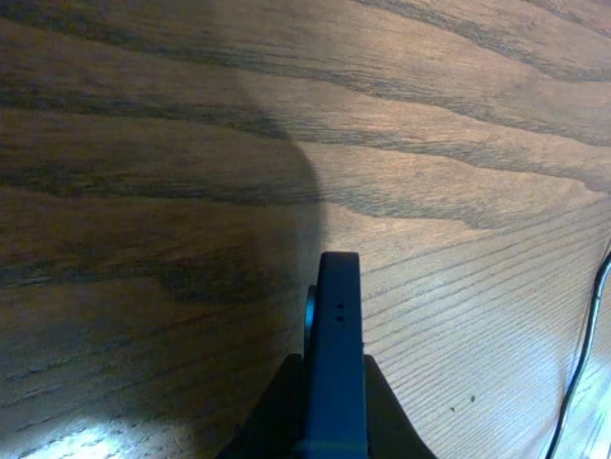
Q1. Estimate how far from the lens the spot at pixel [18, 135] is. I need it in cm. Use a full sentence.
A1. The spot at pixel [18, 135] appears at a camera distance of 5.8 centimetres.

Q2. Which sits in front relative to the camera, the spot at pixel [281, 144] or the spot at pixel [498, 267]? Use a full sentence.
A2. In the depth comparison of the spot at pixel [281, 144] and the spot at pixel [498, 267], the closer one is the spot at pixel [281, 144].

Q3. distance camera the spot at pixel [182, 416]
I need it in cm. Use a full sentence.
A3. The spot at pixel [182, 416] appears at a camera distance of 9.1 centimetres.

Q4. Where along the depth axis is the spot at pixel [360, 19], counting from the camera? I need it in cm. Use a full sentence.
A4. From where the picture was taken, the spot at pixel [360, 19] is about 8.1 centimetres away.

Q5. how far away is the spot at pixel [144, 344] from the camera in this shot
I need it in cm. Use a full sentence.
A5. Seen from the camera, the spot at pixel [144, 344] lies at a depth of 8.0 centimetres.

